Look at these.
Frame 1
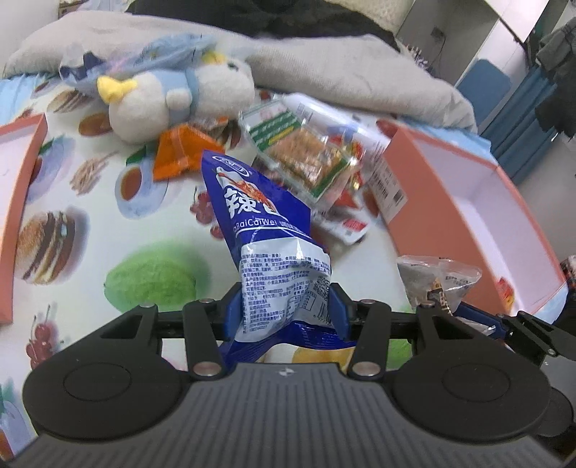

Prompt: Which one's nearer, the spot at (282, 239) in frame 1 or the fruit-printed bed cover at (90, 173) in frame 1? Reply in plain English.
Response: Going with the spot at (282, 239) in frame 1.

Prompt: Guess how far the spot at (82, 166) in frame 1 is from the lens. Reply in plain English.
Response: I'd say 10.9 inches.

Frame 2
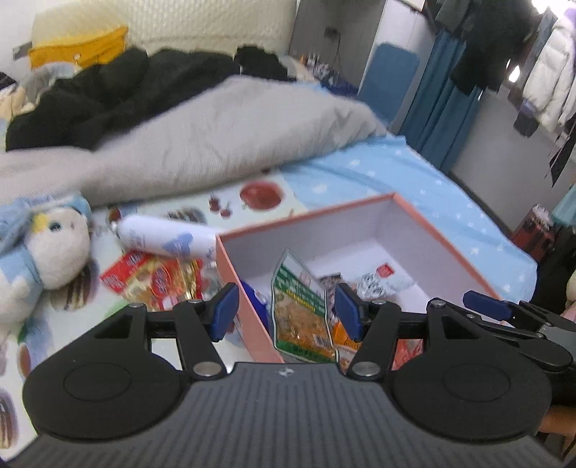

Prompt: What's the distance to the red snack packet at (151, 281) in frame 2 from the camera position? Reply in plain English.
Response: The depth is 14.9 inches.

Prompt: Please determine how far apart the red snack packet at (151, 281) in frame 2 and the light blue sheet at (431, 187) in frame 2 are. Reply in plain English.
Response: I'd say 31.9 inches.

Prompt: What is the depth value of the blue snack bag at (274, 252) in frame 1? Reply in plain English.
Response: It's roughly 5.5 inches from the lens.

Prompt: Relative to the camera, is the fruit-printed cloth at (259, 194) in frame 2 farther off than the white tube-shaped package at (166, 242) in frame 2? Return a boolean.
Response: True

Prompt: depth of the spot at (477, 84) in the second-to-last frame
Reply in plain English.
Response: 53.8 inches, roughly.

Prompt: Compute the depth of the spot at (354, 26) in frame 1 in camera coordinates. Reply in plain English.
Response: The camera is 27.3 inches from the spot at (354, 26) in frame 1.

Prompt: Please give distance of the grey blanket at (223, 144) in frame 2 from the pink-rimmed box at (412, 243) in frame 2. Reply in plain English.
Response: About 17.2 inches.

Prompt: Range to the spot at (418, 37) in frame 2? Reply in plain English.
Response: Maybe 61.8 inches.

